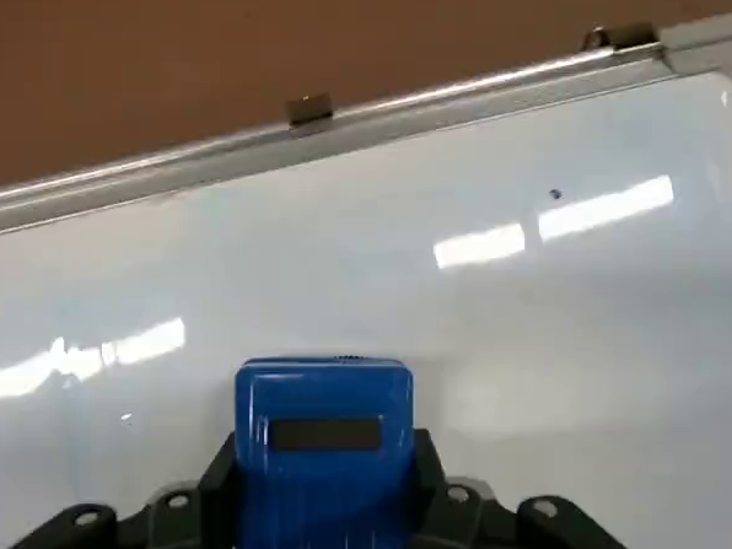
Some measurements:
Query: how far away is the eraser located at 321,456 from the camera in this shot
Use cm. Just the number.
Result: 12.7
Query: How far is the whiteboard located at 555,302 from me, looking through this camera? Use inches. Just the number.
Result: 6.6
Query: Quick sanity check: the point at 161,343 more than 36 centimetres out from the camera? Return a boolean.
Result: false
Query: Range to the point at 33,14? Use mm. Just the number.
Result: 193
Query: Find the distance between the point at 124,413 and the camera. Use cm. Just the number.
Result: 16.4
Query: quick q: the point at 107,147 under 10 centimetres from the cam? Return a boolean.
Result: false
